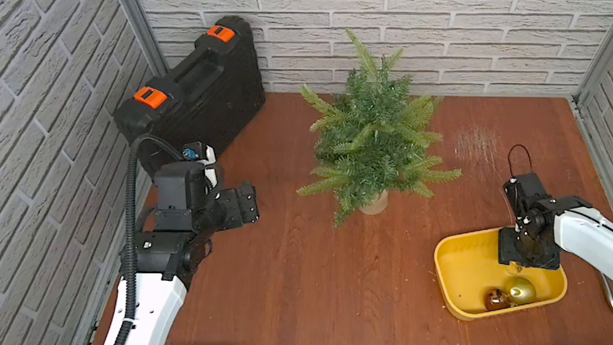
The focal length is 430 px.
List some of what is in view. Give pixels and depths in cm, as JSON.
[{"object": "black plastic tool case", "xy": [216, 88], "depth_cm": 95.5}, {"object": "beige tree pot", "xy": [380, 202], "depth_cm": 96.7}, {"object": "small green christmas tree", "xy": [373, 141], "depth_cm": 84.1}]
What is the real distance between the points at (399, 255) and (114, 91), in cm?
74.0
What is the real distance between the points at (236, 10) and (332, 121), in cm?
47.1
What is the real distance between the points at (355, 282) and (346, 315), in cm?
6.9
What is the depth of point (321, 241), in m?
0.951
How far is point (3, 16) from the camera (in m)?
0.661
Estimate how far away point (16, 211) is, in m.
0.696
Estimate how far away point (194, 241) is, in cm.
53.8
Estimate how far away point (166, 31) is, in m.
1.115
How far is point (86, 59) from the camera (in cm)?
87.4
